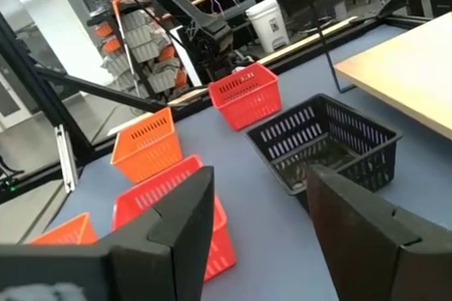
Looking through the camera, the orange basket seen at [148, 151] is about 20.3 inches away.
From the fingertips, the distance to the black basket seen at [320, 133] comes to 12.9 inches.
To be in line with the orange basket seen at [148, 151], the fingertips should slide 5.4 inches left.
